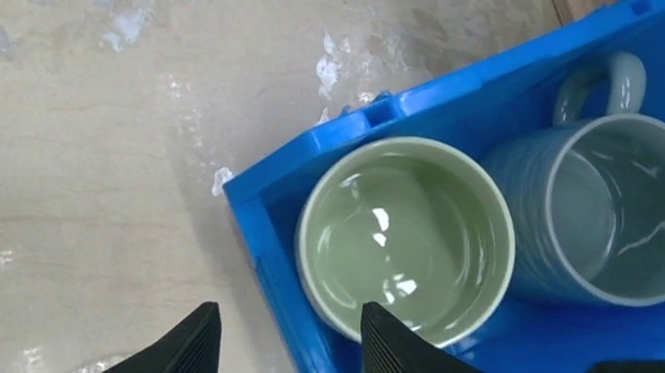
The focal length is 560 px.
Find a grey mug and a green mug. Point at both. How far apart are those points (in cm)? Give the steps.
Grey mug: pixel (607, 209), depth: about 30.5 cm
Green mug: pixel (406, 237), depth: about 30.3 cm
Offset across the image: about 11.1 cm
Depth offset = 30.5 - 30.3 = 0.2 cm
Straight-line distance = sqrt(offset across the image^2 + depth offset^2) = sqrt(11.1^2 + 0.2^2) = 11.1 cm
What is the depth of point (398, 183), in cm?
29.6
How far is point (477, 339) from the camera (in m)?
0.326
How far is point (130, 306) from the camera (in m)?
0.309
